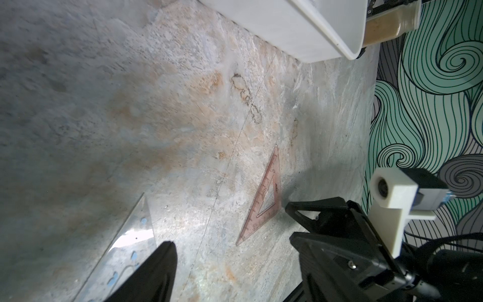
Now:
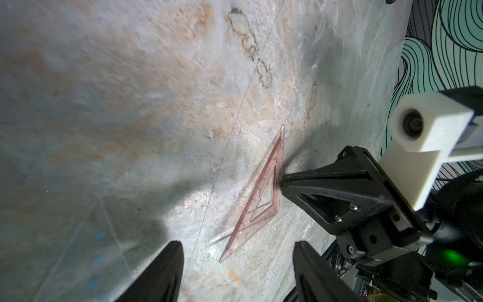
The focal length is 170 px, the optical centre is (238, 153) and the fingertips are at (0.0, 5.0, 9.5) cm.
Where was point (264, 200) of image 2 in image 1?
[256, 210]
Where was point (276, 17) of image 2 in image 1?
[264, 76]
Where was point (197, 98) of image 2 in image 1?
[209, 131]
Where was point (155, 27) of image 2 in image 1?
[188, 89]
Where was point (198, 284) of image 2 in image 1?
[202, 275]
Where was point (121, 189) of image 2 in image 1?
[158, 190]
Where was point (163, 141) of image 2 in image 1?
[186, 159]
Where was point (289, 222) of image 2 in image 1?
[278, 233]
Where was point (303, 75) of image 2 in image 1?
[286, 114]
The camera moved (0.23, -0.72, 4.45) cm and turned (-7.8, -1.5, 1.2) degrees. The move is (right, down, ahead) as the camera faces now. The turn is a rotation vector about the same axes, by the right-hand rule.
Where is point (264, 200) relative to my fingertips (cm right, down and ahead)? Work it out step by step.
Match in image 1: (256, 210)
Lens distortion: small, but non-square pixels can throw off triangulation
Estimated depth ≈ 16.3 cm
Right of the camera ≈ 2.5 cm
Down from the camera ≈ 4.2 cm
From the fingertips = (right, down, depth) - fingertips = (2.5, 4.2, 16.3) - (0.0, 5.0, 9.5) = (2.5, -0.8, 6.8) cm
Is that point where the fingertips would close? no
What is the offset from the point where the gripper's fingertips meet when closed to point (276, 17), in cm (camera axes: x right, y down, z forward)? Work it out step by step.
Match in image 1: (264, 76)
Lens distortion: small
With the camera's turn undone = (264, 76) rotated by (7.8, 1.5, -1.2) degrees = (269, 45)
Parallax in y = 45 - 17 = 28 px
Pixels from centre = 45 - 153 = -108 px
Depth = (focal length · move down - pixels from centre · move ahead) / parallax = (170 · (-0.72) - (-108) · 4.45) / 28 = (-122.4 - (-480.6)) / 28 = 358.2 / 28 = 12.8 cm
Right of the camera ≈ 2.9 cm
Down from the camera ≈ -9.7 cm
From the fingertips = (right, down, depth) - fingertips = (2.9, -9.7, 12.8) - (0.0, 5.0, 9.5) = (2.9, -14.7, 3.3) cm
Is that point where the fingertips would close? no
